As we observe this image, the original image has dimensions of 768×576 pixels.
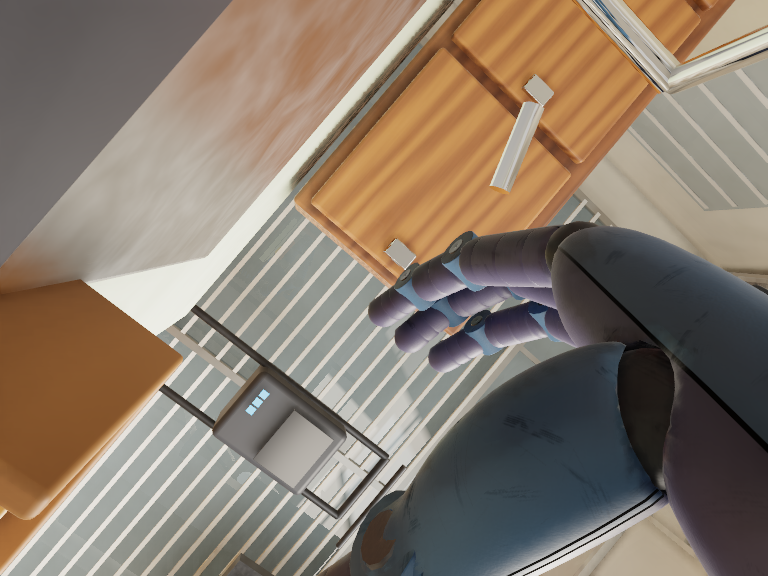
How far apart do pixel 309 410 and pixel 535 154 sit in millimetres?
1458

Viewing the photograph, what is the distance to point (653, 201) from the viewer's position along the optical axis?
3.18 m

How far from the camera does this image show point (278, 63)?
0.30 metres

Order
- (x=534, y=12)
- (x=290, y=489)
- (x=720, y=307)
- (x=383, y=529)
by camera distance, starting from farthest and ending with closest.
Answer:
(x=290, y=489)
(x=534, y=12)
(x=383, y=529)
(x=720, y=307)

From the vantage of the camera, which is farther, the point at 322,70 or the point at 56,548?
the point at 56,548

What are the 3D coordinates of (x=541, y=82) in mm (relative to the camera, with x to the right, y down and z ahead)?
(329, -429, 1089)

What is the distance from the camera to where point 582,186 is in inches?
123.15

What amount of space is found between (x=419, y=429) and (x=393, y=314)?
2.88m

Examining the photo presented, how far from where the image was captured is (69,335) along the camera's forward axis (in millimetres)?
215

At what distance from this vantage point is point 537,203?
1.13 m

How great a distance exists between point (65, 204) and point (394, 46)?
862 mm

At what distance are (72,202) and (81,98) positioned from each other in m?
0.12

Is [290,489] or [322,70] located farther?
[290,489]

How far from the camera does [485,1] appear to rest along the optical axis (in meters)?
1.07

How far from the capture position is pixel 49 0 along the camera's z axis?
0.07 metres

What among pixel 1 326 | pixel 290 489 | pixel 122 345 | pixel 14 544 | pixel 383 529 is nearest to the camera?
pixel 383 529

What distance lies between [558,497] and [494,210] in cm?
107.2

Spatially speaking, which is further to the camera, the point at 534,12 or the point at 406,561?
the point at 534,12

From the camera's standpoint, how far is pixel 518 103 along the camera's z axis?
3.647ft

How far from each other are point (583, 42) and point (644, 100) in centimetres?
19.9

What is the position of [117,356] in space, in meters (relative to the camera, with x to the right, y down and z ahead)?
(-0.117, 0.030, 0.230)

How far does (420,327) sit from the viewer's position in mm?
223

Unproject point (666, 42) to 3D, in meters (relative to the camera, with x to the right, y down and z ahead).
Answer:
(0.616, -0.535, 1.137)
